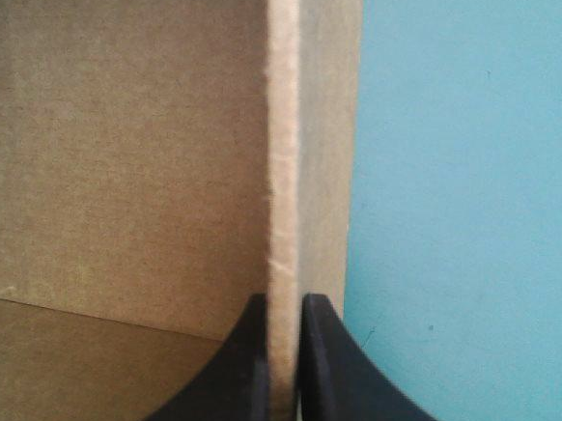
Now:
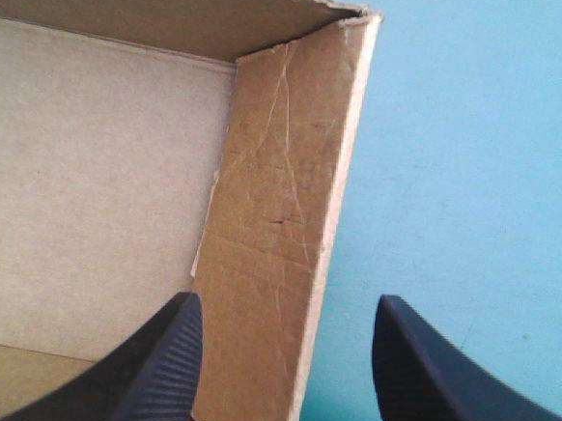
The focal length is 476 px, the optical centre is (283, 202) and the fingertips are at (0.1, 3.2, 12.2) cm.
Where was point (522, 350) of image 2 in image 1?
[428, 340]
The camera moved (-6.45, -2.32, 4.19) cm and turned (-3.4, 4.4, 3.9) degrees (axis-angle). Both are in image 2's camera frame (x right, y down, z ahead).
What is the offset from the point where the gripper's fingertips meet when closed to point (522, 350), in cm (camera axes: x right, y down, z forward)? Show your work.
Same point in image 1: (428, 340)
Lens distortion: small
With the camera's turn undone = (428, 340) rotated by (3.4, -4.4, -3.9) degrees = (395, 299)
Disparity in x = 395 - 522 = -127 px
Pixels from centre = 395 - 283 = 112 px
Depth = (focal length * move right - pixels from centre * move ahead) / disparity = (476 * (-6.45) - 112 * 4.19) / (-127) = (-3070.2 - 469.28) / (-127) = -3539.48 / (-127) = 27.9 cm
Right of the camera = (x - centre x) * depth / focal length = (522 - 283) * 27.9 / 476 = 14.0 cm
Down from the camera = (y - centre y) * depth / focal length = (350 - 202) * 27.9 / 476 = 8.7 cm
From the fingertips = (right, down, depth) - fingertips = (14.0, 8.7, 27.9) - (0.1, 3.2, 12.2) = (13.9, 5.5, 15.7) cm
Would the fingertips close on that exact spot? no
